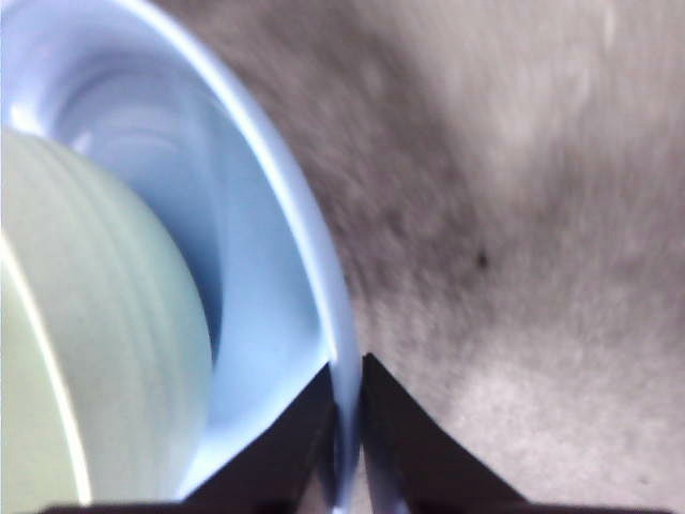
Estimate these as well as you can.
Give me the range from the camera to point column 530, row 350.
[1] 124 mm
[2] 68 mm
[1]
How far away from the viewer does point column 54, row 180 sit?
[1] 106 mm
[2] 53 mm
[1]
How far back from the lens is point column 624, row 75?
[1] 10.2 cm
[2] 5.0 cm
[1]
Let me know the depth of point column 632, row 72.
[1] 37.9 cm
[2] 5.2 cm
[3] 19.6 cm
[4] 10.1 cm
[4]
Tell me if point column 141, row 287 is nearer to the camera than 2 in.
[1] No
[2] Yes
[1]
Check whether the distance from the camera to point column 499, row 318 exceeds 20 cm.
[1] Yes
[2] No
[2]
